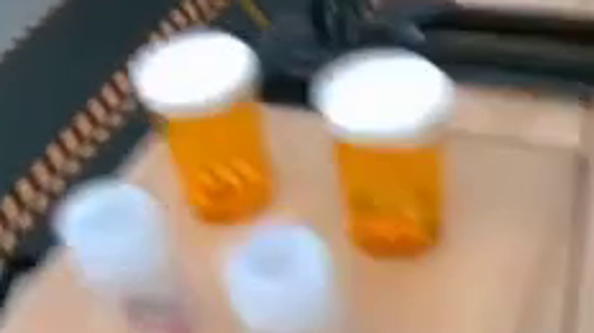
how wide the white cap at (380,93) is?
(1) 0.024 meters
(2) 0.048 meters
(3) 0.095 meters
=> (2) 0.048 meters
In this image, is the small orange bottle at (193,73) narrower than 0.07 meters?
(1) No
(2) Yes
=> (2) Yes
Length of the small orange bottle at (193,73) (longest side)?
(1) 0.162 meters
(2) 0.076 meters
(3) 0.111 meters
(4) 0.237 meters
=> (2) 0.076 meters
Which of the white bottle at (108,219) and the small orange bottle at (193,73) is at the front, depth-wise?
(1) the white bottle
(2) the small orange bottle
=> (1) the white bottle
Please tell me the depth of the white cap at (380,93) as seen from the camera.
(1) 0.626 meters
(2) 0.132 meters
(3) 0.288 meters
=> (3) 0.288 meters
